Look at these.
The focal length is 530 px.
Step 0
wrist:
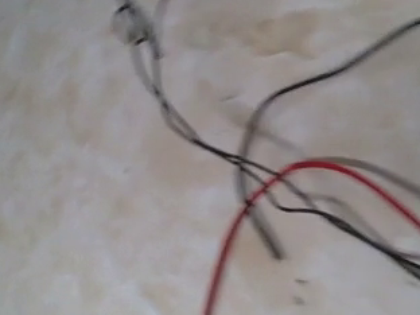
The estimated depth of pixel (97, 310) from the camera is 31cm.
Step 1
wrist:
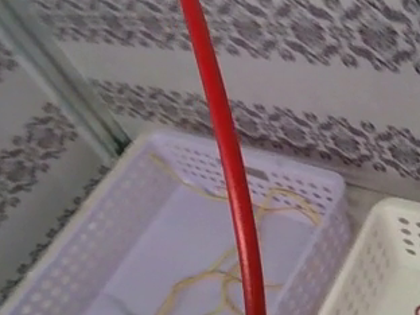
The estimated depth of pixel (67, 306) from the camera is 57cm.
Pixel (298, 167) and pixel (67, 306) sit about 29cm from each other.
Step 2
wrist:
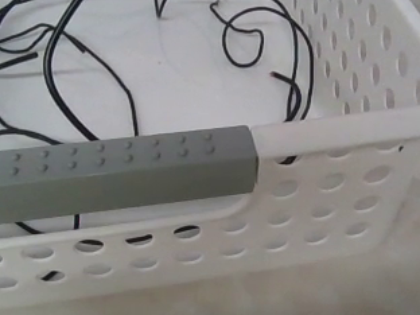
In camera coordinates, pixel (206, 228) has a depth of 16cm.
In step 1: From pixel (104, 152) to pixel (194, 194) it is 22cm.
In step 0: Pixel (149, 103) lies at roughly 33cm from the camera.
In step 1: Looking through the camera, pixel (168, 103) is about 64cm away.
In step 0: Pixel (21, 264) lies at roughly 37cm from the camera.
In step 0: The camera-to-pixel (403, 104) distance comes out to 23cm.
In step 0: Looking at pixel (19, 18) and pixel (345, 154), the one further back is pixel (19, 18).
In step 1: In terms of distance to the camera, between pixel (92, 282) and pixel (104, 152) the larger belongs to pixel (104, 152).
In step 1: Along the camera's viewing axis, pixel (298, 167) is 49cm out.
